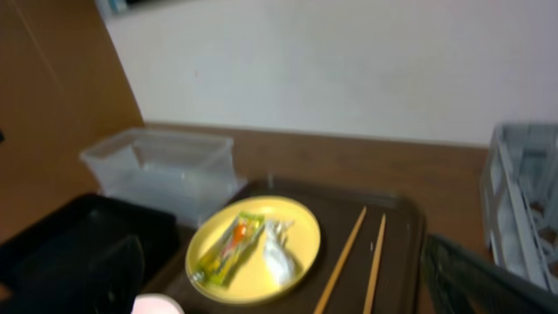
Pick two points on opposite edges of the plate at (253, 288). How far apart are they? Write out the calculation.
Real span ≈ 18.3 cm
Edges: (196, 289), (310, 213)
Apparent span = √((310 - 196)² + (289 - 213)²) = 137 px
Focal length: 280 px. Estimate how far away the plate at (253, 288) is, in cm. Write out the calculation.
Distance = focal length · real span / apparent span = 280 · 18.3 / 137 = 37.4 cm
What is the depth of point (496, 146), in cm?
36.9
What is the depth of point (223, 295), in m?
0.339
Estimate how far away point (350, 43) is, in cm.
56.8
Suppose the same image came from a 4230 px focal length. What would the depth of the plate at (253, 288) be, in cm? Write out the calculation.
Distance = focal length · real span / apparent span = 4230 · 18.3 / 137 = 565.0 cm
